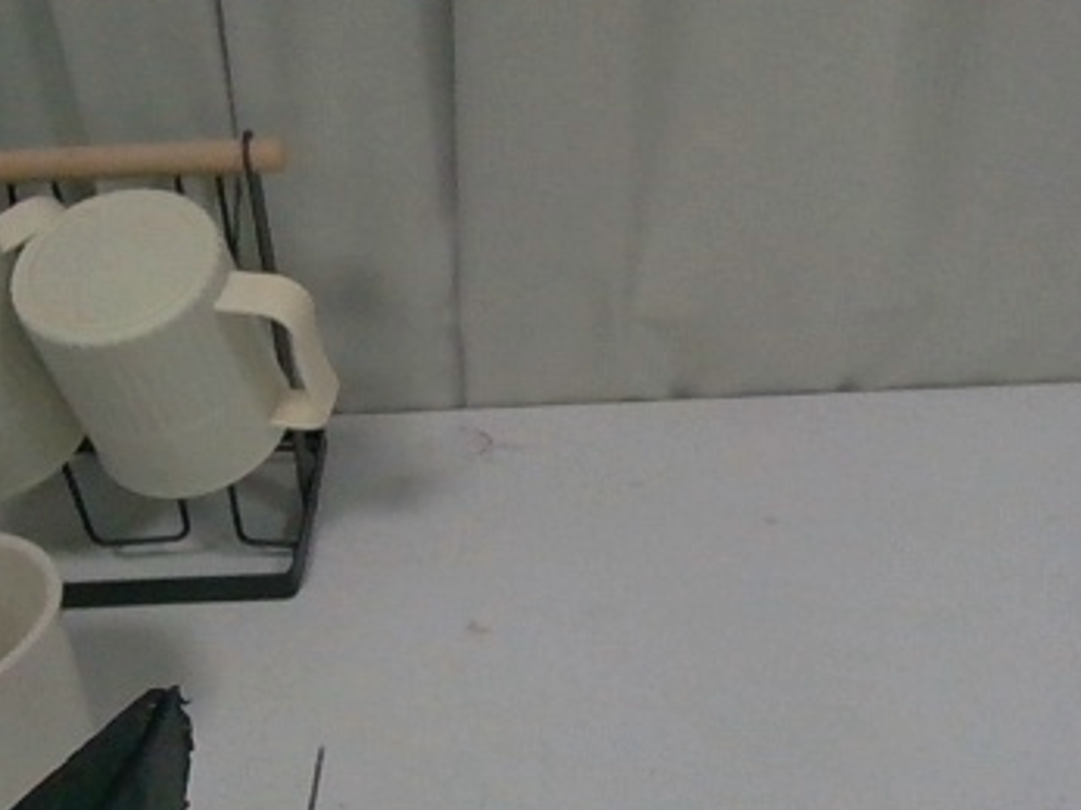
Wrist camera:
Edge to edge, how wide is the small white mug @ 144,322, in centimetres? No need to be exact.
9
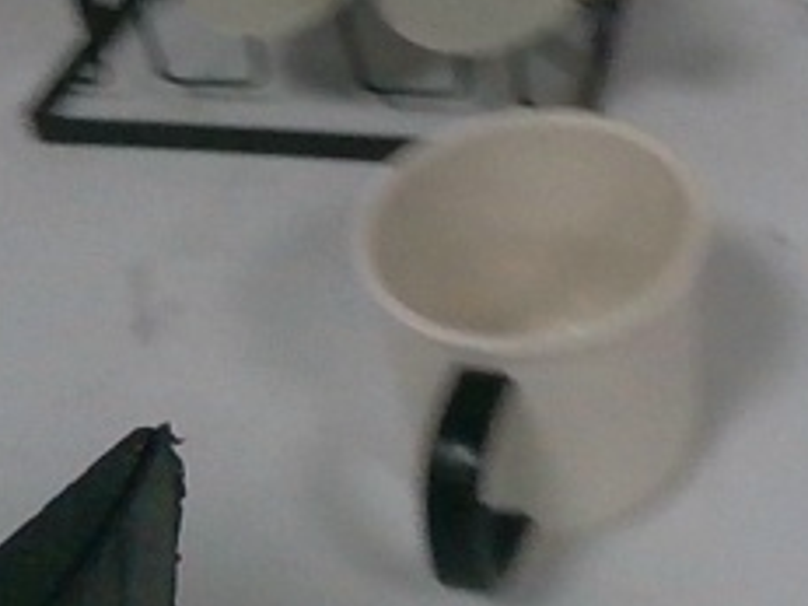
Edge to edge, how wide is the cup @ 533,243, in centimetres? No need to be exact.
8
